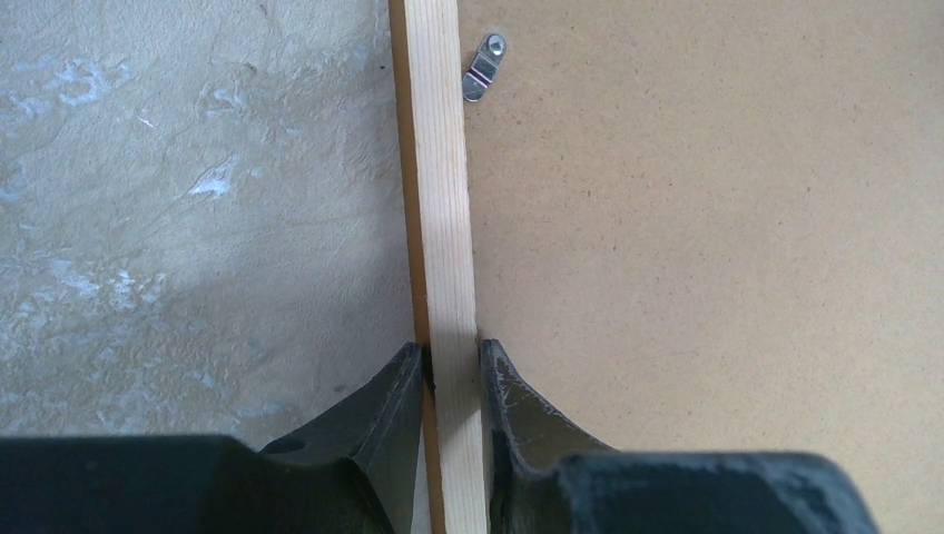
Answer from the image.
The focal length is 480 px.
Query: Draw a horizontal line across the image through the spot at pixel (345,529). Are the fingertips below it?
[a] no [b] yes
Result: a
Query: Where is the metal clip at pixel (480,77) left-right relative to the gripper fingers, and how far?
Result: Right 0.8 centimetres
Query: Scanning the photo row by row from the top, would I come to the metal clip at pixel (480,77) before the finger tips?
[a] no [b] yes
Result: b
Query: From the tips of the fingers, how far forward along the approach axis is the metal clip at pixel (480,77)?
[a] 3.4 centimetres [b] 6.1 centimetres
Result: b
